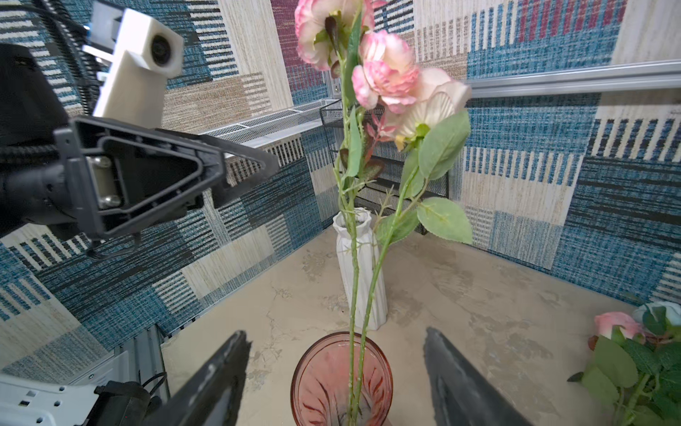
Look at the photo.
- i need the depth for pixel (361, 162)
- 8.5 in
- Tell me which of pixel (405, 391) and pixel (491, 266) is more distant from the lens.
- pixel (491, 266)
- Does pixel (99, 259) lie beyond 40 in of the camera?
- nope
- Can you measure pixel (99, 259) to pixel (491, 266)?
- 35.8 in
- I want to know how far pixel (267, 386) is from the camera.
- 17.8 in
